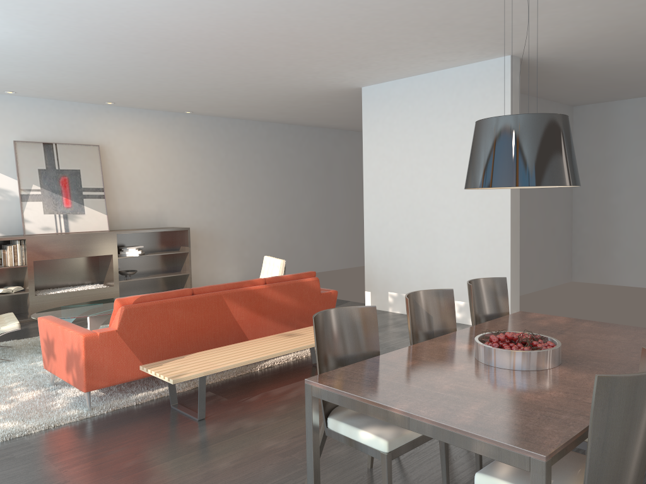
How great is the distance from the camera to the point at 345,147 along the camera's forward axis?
1270 centimetres

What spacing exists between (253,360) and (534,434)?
265 cm

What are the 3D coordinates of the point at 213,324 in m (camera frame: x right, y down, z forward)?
(-0.93, 0.74, 4.76)

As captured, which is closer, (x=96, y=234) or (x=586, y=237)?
(x=96, y=234)

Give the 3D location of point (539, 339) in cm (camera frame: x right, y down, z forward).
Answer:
(115, 54, 297)

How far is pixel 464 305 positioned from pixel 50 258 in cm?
561

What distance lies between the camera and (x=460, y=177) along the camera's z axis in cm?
684

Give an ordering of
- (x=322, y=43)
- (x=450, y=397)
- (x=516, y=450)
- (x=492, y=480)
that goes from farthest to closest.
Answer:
1. (x=322, y=43)
2. (x=450, y=397)
3. (x=492, y=480)
4. (x=516, y=450)

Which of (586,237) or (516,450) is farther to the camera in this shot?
(586,237)

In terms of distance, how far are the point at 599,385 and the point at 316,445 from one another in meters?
1.35

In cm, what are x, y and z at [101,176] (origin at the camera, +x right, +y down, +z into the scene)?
(-343, -94, 866)

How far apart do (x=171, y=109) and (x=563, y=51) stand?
6.11 metres

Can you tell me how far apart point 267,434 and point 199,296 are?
1.36m

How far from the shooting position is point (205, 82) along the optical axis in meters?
7.39

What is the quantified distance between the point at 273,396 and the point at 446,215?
3.55m

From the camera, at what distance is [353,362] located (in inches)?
121

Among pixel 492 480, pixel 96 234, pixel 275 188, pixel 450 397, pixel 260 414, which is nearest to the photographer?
pixel 492 480

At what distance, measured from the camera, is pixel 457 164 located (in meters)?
6.86

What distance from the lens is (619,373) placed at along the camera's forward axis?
264cm

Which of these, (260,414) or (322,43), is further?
(322,43)

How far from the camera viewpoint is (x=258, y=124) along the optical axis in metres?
11.0

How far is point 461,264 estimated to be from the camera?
6.90 m

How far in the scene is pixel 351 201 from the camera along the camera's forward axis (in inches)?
507
